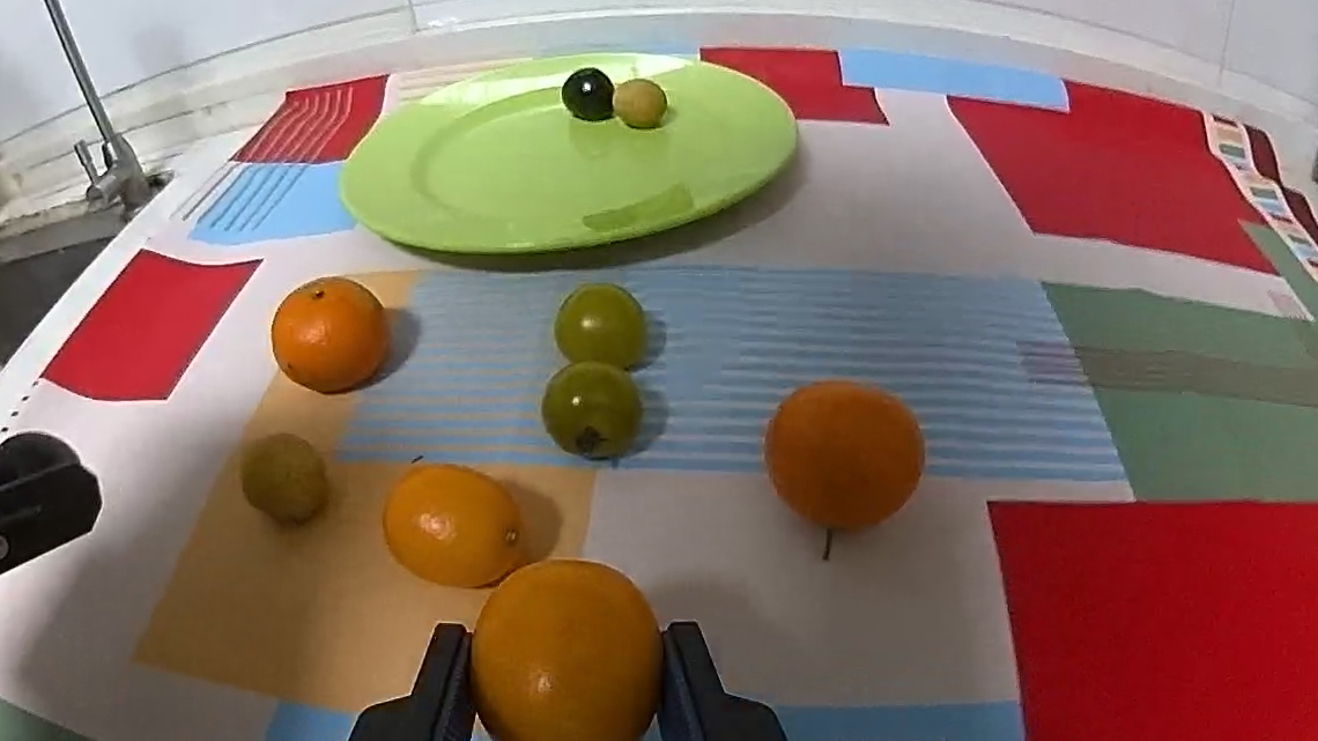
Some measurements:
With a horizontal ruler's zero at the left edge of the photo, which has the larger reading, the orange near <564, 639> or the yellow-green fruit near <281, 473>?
The orange.
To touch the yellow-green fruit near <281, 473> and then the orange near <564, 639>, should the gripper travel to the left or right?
Right.
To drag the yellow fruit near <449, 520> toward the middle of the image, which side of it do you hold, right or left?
Right.
